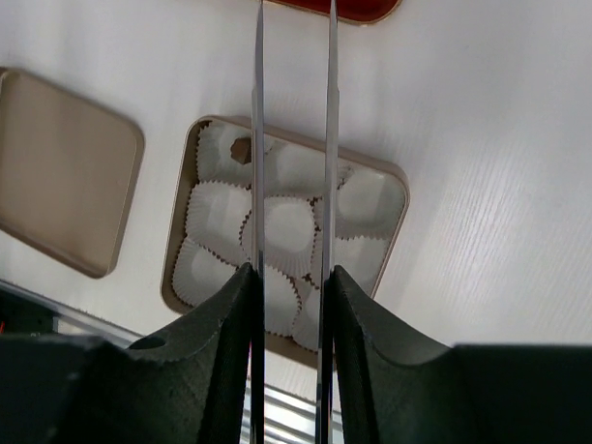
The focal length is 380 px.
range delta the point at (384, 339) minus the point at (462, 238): -24.7 centimetres.
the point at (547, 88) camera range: 28.3 centimetres.
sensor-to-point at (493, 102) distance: 29.4 centimetres.
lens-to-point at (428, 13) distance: 29.1 centimetres.
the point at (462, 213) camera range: 32.0 centimetres.
